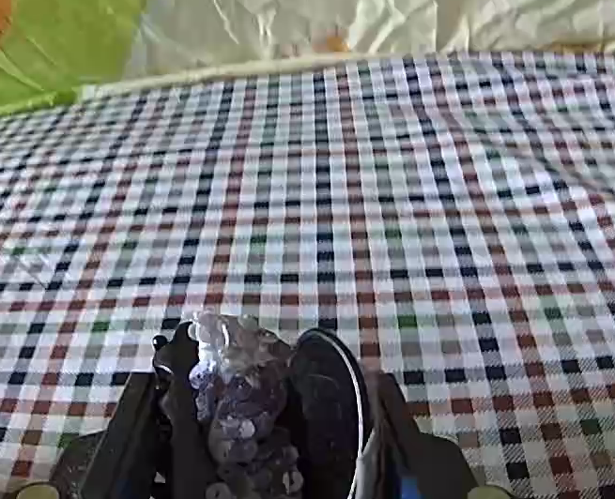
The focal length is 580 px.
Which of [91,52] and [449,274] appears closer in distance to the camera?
[449,274]

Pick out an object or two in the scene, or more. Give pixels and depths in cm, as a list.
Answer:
- sequined hair clip (253, 467): 9.7 cm
- checked cloth (534, 251): 22.2 cm

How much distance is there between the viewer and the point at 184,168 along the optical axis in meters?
0.282

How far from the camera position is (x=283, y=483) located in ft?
0.315

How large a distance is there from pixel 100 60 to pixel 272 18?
0.372 feet

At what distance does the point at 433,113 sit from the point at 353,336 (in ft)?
0.531

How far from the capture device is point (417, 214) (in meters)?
0.245

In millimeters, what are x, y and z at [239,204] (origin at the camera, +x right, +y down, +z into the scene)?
(-30, -20, 258)

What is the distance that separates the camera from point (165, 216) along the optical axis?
0.255 metres

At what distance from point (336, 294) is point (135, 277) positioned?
8.0 centimetres

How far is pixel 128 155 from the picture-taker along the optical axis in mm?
296

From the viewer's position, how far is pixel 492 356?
185mm

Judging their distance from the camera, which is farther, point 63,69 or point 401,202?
point 63,69

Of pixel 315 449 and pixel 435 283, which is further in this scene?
pixel 435 283

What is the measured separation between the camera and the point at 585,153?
0.883ft

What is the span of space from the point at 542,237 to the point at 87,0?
0.282m

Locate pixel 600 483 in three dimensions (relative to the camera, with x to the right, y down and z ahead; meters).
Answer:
(0.087, 0.069, 0.145)

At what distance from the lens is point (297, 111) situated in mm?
322
